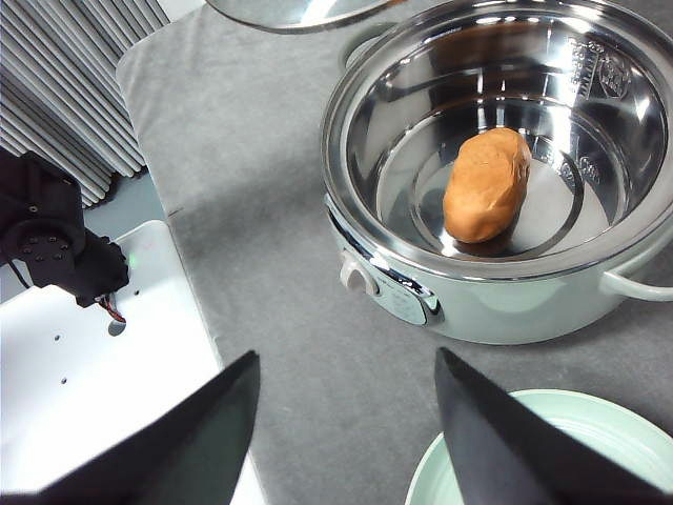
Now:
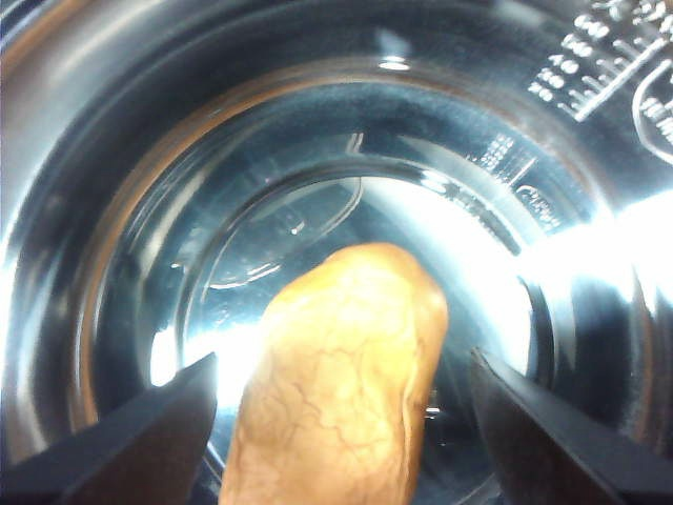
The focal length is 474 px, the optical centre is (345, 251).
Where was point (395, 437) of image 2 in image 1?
[509, 166]
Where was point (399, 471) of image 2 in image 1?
[510, 177]
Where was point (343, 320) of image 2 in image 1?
[493, 138]
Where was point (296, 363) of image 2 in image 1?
[477, 149]
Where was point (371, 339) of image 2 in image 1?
[502, 142]
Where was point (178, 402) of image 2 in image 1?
on the gripper
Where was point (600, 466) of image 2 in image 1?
on the gripper
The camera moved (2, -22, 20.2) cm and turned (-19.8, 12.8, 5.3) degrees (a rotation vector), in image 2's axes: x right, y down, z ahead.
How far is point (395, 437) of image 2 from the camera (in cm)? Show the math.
Match in image 1: (509, 166)
Lens distortion: small
Without the rotation = (509, 166) rotated by (19.8, -12.8, -5.3) degrees = (393, -25)
Disparity in y = -25 - 437 = -462 px
Pixels from centre = -25 - 251 = -276 px
Depth = (focal length × move down - pixels from centre × move ahead) / disparity = (474 × (-22) - (-276) × 20.2) / (-462) = (-10428 - (-5575.2)) / (-462) = -4852.8 / (-462) = 10.5 cm
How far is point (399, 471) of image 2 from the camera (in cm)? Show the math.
Match in image 1: (510, 177)
Lens distortion: small
Without the rotation = (510, 177) rotated by (19.8, -12.8, -5.3) degrees = (395, -11)
Disparity in y = -11 - 471 = -482 px
Pixels from centre = -11 - 251 = -262 px
Depth = (focal length × move down - pixels from centre × move ahead) / disparity = (474 × (-22) - (-262) × 20.2) / (-482) = (-10428 - (-5292.4)) / (-482) = -5135.6 / (-482) = 10.7 cm
